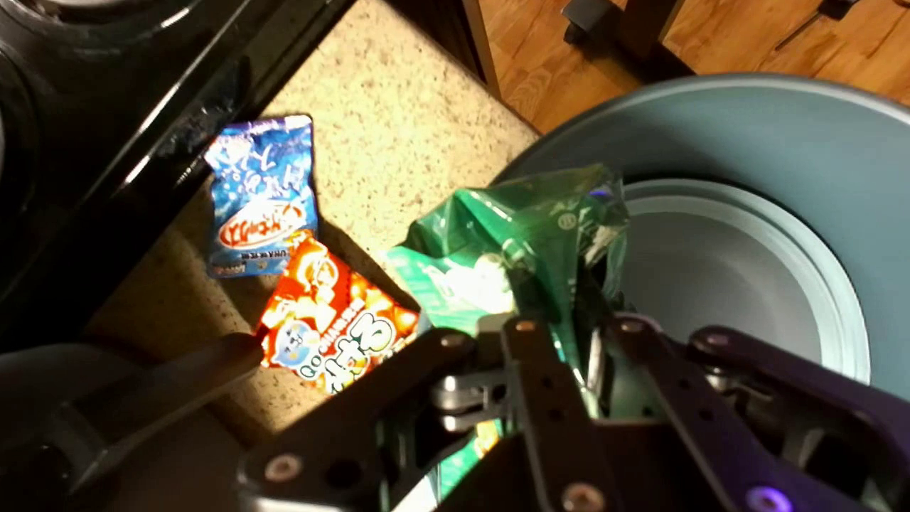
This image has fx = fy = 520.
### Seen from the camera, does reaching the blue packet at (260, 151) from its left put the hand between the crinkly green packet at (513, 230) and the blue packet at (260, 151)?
no

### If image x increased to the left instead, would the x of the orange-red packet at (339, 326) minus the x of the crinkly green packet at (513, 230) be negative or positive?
positive

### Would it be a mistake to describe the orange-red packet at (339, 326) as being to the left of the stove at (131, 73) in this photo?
yes

